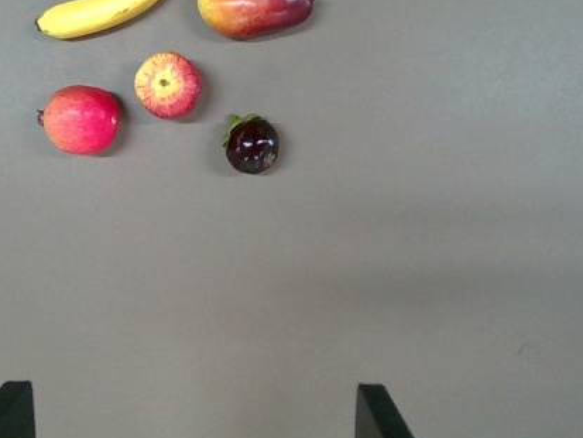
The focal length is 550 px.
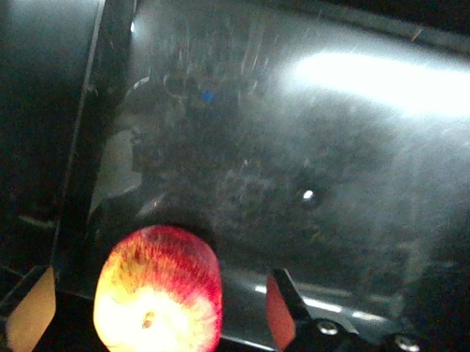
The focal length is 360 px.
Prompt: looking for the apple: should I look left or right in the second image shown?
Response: left

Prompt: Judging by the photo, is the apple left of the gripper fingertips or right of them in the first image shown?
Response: left

